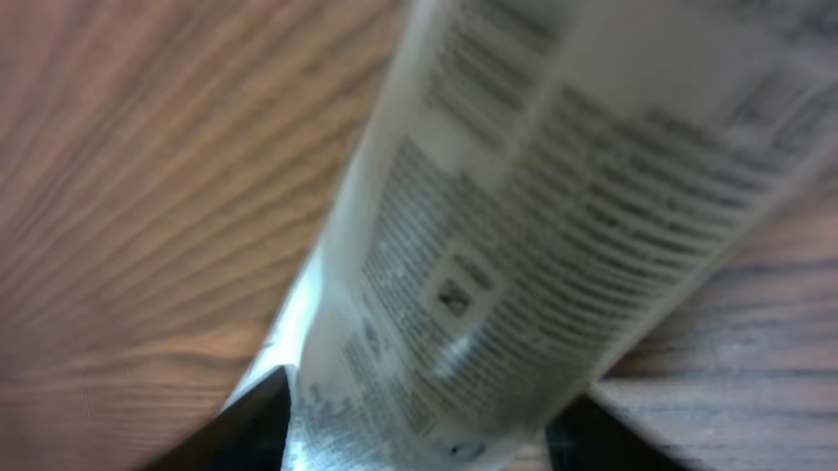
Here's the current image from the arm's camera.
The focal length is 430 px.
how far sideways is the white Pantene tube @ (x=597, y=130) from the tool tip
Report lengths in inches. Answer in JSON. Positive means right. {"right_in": 1.0}
